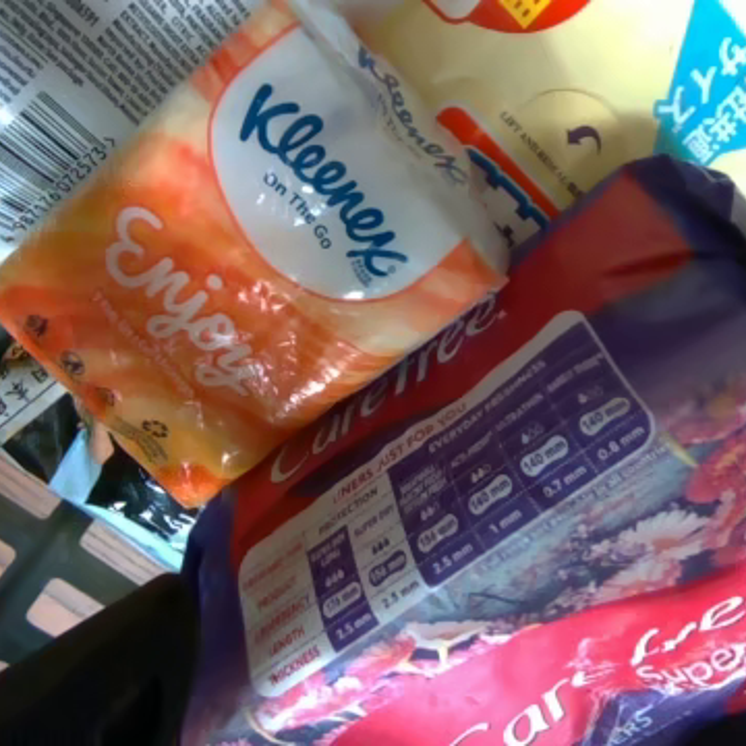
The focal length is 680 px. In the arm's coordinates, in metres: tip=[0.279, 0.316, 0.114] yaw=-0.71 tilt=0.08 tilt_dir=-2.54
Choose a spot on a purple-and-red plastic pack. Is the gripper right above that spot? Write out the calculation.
Purple-and-red plastic pack: at (575, 517)
Spot straight below the gripper: (467, 611)
Gap right in the image ≈ 0.014 m
Gap up in the image ≈ 0.016 m
Image right, in the arm's axes = (cos(yaw), sin(yaw)) = (cos(-0.71), sin(-0.71)) = (0.758, -0.652)
Image up, in the arm's axes = (-sin(yaw), cos(yaw)) = (0.652, 0.758)
Move = gap right × image right + gap up × image up = 0.014 × (0.758, -0.652) + 0.016 × (0.652, 0.758) = (0.021, 0.003) m
Target = tip + move = (0.279, 0.316) + (0.021, 0.003) = (0.300, 0.319) m
Length of the move = √(0.021² + 0.003²) = 0.021 m
Lined up (within 0.02 m)? 0.021 ≥ 0.02, so no
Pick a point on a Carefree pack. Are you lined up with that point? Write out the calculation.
Carefree pack: at (531, 498)
Spot straight below the gripper: (467, 611)
Gap right in the image ≈ 0.008 m
Gap up in the image ≈ 0.018 m
Image right, in the arm's axes = (cos(yaw), sin(yaw)) = (cos(-0.71), sin(-0.71)) = (0.758, -0.652)
Image up, in the arm's axes = (-sin(yaw), cos(yaw)) = (0.652, 0.758)
Move = gap right × image right + gap up × image up = 0.008 × (0.758, -0.652) + 0.018 × (0.652, 0.758) = (0.018, 0.008) m
Target = tip + move = (0.279, 0.316) + (0.018, 0.008) = (0.297, 0.324) m
Length of the move = √(0.018² + 0.008²) = 0.01970 m
Lined up (within 0.02 m)? 0.01970 < 0.02, so yes
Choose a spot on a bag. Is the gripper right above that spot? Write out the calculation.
Bag: at (699, 104)
Spot straight below the gripper: (467, 611)
Gap right in the image ≈ 0.039 m
Gap up in the image ≈ 0.059 m
Image right, in the arm's axes = (cos(yaw), sin(yaw)) = (cos(-0.71), sin(-0.71)) = (0.758, -0.652)
Image up, in the arm's axes = (-sin(yaw), cos(yaw)) = (0.652, 0.758)
Move = gap right × image right + gap up × image up = 0.039 × (0.758, -0.652) + 0.059 × (0.652, 0.758) = (0.068, 0.019) m
Target = tip + move = (0.279, 0.316) + (0.068, 0.019) = (0.347, 0.335) m
Length of the move = √(0.068² + 0.019²) = 0.071 m
Lined up (within 0.02 m)? 0.071 ≥ 0.02, so no
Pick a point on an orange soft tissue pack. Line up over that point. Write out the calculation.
Orange soft tissue pack: at (255, 270)
Spot straight below the gripper: (467, 611)
Gap right in the image ≈ -0.032 m
Gap up in the image ≈ 0.041 m
Image right, in the arm's axes = (cos(yaw), sin(yaw)) = (cos(-0.71), sin(-0.71)) = (0.758, -0.652)
Image up, in the arm's axes = (-sin(yaw), cos(yaw)) = (0.652, 0.758)
Move = gap right × image right + gap up × image up = -0.032 × (0.758, -0.652) + 0.041 × (0.652, 0.758) = (0.002, 0.052) m
Target = tip + move = (0.279, 0.316) + (0.002, 0.052) = (0.281, 0.368) m
Length of the move = √(0.002² + 0.052²) = 0.052 m
Lined up to begin with (within 0.02 m)? 0.052 ≥ 0.02, so no
